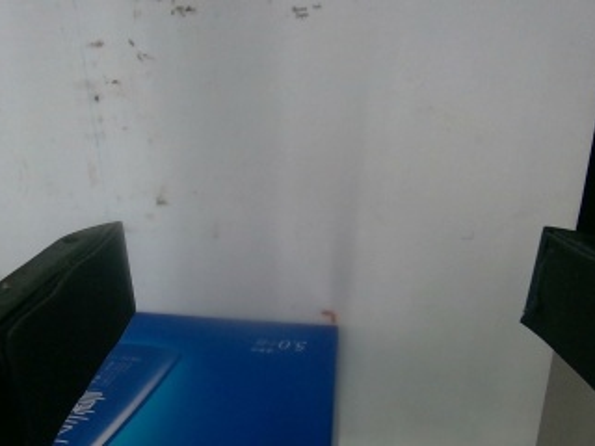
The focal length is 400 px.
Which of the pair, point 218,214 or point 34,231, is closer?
point 218,214

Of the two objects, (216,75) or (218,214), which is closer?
(216,75)

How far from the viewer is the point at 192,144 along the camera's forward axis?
25.1cm

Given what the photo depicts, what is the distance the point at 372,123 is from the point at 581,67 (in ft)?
0.36

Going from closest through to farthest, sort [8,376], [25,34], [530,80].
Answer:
[8,376], [530,80], [25,34]

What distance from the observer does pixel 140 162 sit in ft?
0.85

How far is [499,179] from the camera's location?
23.6cm

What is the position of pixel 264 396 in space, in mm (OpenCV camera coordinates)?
(-17, 88, 204)

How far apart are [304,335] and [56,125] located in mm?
212

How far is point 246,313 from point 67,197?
0.480 ft

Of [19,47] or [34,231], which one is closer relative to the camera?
[19,47]

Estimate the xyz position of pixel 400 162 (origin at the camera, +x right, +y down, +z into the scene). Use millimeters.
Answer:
(61, -36, 240)

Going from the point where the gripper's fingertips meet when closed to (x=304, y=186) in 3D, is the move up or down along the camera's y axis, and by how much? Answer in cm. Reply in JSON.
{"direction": "up", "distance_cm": 2.9}

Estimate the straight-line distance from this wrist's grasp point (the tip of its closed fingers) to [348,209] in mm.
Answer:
141

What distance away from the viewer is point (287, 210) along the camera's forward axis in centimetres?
25.5

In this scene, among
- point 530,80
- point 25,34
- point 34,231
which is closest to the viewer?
point 530,80

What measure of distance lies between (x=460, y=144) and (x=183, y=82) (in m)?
0.17

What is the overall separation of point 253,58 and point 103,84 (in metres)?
0.10

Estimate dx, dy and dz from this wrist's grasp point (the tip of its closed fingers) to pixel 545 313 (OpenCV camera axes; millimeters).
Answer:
(45, 13, -26)

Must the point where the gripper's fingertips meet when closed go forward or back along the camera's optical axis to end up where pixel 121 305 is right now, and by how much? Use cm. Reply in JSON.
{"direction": "back", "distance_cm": 2.5}

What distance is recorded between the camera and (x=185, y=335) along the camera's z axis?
25.8 cm

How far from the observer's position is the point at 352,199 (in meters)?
0.25

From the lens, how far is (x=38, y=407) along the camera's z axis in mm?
62

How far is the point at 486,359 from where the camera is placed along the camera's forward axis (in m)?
0.27

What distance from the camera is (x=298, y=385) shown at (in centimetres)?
21.3

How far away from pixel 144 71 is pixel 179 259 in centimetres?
12.2

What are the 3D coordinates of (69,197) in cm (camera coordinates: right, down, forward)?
(-15.7, -1.7, 27.1)
